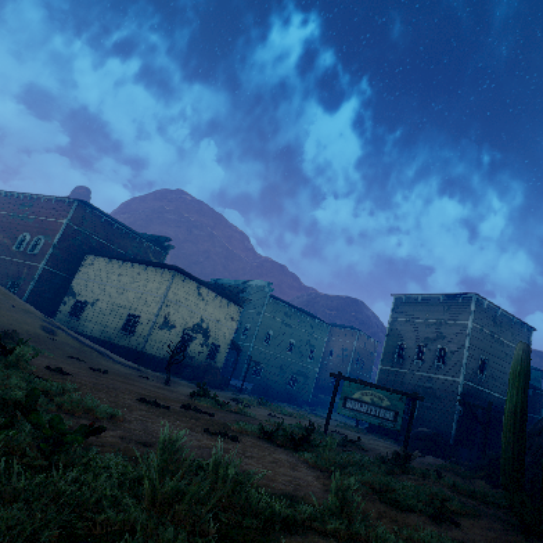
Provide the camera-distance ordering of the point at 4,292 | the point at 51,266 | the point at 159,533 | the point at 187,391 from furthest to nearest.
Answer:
the point at 51,266, the point at 4,292, the point at 187,391, the point at 159,533

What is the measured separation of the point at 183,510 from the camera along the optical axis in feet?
10.8

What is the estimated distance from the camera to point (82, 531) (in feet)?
9.83

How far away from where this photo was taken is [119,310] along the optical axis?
35.9 m

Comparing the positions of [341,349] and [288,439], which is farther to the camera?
[341,349]

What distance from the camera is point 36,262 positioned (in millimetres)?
39178

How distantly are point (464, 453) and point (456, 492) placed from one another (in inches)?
824

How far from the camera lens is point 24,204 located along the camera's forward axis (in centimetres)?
4338

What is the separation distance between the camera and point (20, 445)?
168 inches

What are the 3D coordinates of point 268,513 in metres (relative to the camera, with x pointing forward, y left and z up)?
(4.17, -0.01, -2.08)

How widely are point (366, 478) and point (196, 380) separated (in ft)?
93.6

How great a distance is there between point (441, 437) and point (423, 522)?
71.4 ft

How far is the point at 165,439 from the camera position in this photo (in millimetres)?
4778

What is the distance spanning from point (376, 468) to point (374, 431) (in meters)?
26.5

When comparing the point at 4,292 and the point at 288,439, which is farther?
the point at 4,292

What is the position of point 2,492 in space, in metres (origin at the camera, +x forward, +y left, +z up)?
(2.87, 1.48, -1.22)

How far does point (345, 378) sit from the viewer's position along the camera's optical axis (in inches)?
656

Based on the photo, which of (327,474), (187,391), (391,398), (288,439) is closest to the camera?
(327,474)

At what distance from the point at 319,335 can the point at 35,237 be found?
35.7m

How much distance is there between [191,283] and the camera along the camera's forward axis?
36.6 m

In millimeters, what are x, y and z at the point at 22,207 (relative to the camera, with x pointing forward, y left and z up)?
(43328, 22422, 6124)

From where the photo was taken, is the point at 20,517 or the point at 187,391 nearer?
the point at 20,517

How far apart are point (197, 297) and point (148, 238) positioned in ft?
50.8
